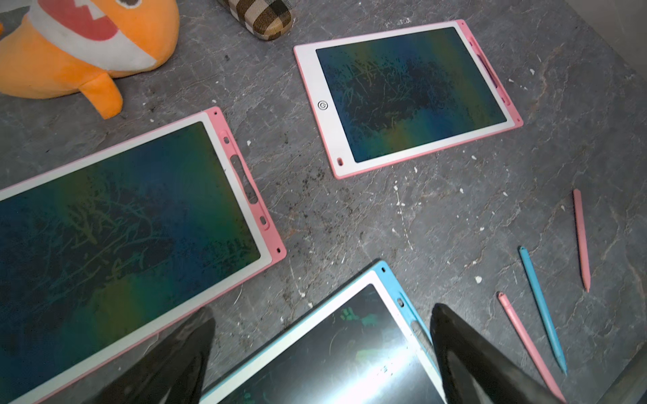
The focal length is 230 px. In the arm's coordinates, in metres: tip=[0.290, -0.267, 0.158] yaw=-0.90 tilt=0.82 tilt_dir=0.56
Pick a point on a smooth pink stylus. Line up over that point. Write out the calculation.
Smooth pink stylus: at (585, 270)
Where the gripper would land: (307, 299)
Offset right in the picture ≈ 0.325 m
Offset up in the picture ≈ 0.025 m
Picture right, in the arm's axes = (cos(yaw), sin(yaw)) = (cos(-0.90), sin(-0.90)) = (0.622, -0.783)
Picture up, in the arm's axes = (-sin(yaw), cos(yaw)) = (0.783, 0.622)
Move = offset right × picture right + offset up × picture up = 0.325 × (0.622, -0.783) + 0.025 × (0.783, 0.622) = (0.222, -0.239) m
Goal = tip + move = (0.290, -0.267) + (0.222, -0.239) = (0.512, -0.506) m
Length of the move = √(0.222² + (-0.239)²) = 0.326 m
Lined up to begin with (within 0.02 m)? 0.326 ≥ 0.02, so no
